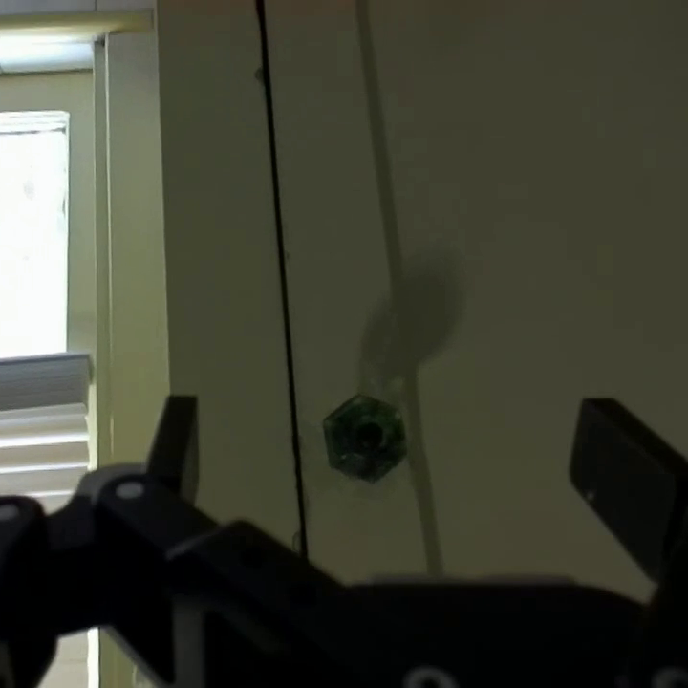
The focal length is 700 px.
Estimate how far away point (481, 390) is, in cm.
27.1
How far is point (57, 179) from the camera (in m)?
0.715
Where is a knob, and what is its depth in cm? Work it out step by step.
Pixel: (365, 438)
Opposite edges: (362, 394), (367, 480)
Span in the image = √((367 − 362)² + (480 − 394)²) = 86 px
Physical span ≈ 2.9 cm
Distance from the camera = focal length × physical span ÷ span in the image = 700 × 2.9 ÷ 86 = 23.6 cm
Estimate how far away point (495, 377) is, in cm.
27.3
